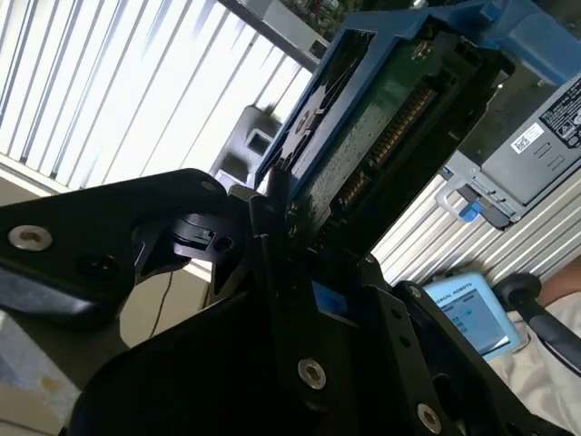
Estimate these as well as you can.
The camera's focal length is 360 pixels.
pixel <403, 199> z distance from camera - 10.7 cm.
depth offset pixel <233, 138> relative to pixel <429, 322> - 35.9 cm.
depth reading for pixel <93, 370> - 6.1 cm.
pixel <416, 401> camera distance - 7.2 cm.
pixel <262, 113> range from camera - 45.5 cm.
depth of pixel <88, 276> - 6.7 cm.
